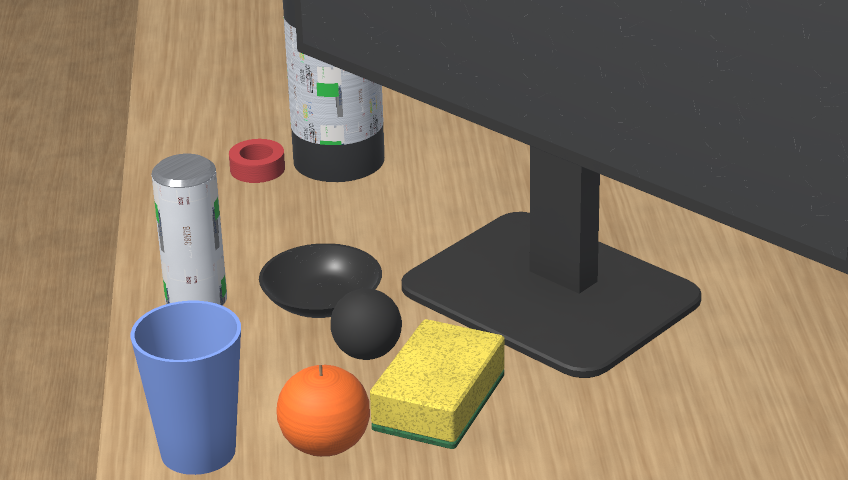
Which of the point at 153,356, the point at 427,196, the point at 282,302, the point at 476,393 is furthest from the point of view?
the point at 427,196

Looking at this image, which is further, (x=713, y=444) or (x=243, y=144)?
(x=243, y=144)

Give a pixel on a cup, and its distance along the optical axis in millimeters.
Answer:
(191, 386), 1514 millimeters

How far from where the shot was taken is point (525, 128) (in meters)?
1.70

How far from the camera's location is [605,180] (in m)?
1.94

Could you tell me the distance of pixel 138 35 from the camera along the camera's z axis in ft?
7.32

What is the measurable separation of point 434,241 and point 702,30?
1.346ft

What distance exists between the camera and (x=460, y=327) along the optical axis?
1.66 meters

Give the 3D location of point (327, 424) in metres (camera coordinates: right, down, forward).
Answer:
(-0.072, 0.138, 1.544)

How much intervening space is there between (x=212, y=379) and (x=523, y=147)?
57.3cm

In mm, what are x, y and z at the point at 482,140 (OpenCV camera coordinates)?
(57, -97, 2009)

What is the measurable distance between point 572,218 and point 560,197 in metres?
0.02

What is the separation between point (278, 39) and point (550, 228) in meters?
0.58

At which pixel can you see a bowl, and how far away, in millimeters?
(317, 277), 1794 millimeters

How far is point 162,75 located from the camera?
2147 mm

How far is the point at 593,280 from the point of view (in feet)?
5.78

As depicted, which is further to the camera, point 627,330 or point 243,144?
point 243,144

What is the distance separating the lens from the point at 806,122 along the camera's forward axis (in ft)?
4.90

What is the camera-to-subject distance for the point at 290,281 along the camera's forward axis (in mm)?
1785
